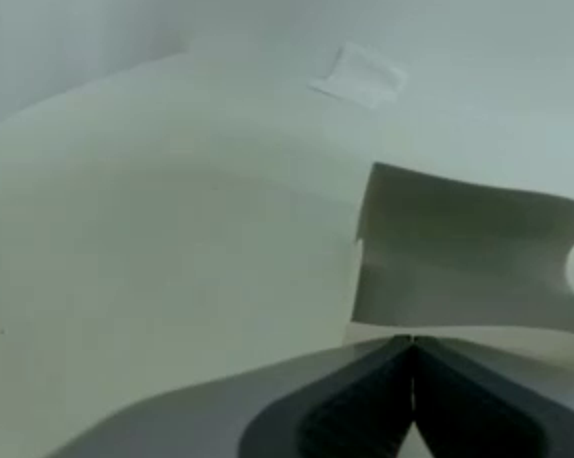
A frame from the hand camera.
Please tell me the depth of the spot at column 567, row 53 as seen from the camera.
0.278 m
What depth does the camera see the spot at column 147, row 83 at?
0.361 m
Estimate how far from the lens the spot at column 573, row 135 is.
0.347 m
Given 0.2 m, is the spot at column 219, row 115 nearer the camera than that? (yes/no)
no
